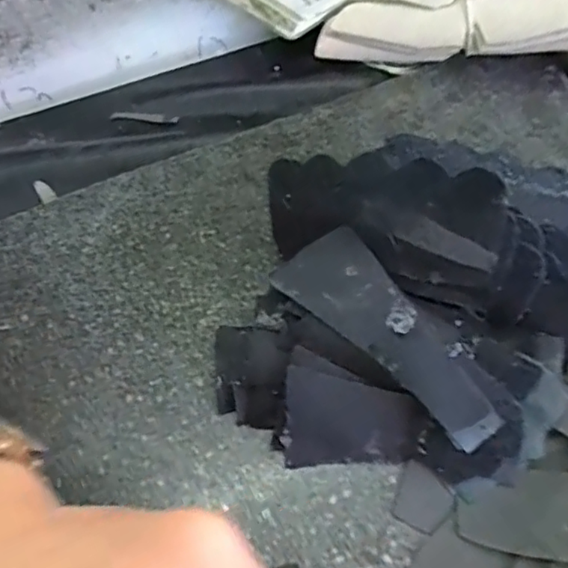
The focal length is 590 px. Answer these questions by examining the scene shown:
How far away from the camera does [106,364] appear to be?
0.281 m

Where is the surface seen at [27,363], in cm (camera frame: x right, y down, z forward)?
(-12.4, 3.8, 28.2)

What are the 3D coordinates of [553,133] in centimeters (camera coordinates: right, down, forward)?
(15.8, -8.9, 35.7)

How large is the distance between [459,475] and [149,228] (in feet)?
0.643

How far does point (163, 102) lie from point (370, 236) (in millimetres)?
196

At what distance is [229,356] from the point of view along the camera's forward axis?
27.6 cm

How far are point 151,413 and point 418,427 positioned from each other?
118 mm

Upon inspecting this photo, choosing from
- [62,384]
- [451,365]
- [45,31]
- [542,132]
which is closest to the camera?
[451,365]

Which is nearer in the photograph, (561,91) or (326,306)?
(326,306)

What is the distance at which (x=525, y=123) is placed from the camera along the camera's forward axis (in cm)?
36.0

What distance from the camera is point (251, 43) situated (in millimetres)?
418

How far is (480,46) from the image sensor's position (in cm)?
36.5

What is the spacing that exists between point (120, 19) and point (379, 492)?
0.336m

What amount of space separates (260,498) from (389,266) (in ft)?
0.377

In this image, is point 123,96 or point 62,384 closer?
point 62,384

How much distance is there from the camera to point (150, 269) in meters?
0.306

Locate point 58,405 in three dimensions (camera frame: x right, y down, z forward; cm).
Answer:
(-10.4, 5.6, 27.1)

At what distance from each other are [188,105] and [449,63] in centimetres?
17.1

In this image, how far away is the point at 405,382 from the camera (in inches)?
9.42

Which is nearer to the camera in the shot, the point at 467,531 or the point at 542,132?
the point at 467,531

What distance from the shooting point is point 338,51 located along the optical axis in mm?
391

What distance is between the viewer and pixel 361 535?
0.808ft

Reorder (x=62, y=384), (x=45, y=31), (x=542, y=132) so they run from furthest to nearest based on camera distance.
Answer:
1. (x=45, y=31)
2. (x=542, y=132)
3. (x=62, y=384)
